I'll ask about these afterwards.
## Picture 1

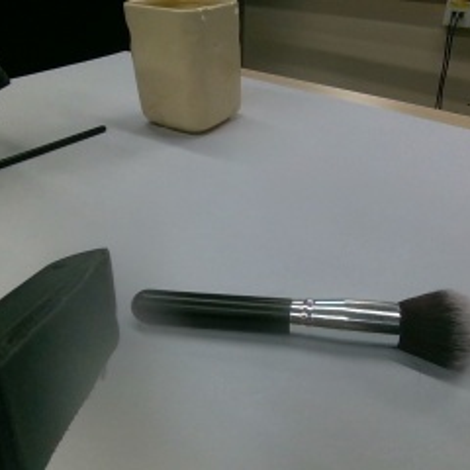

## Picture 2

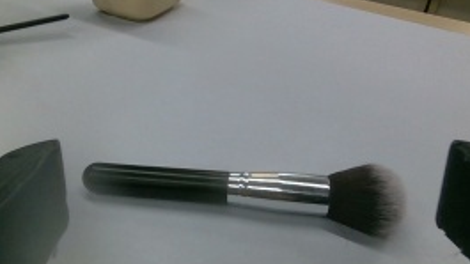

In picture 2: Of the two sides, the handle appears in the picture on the left.
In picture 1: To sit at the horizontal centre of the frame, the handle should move right.
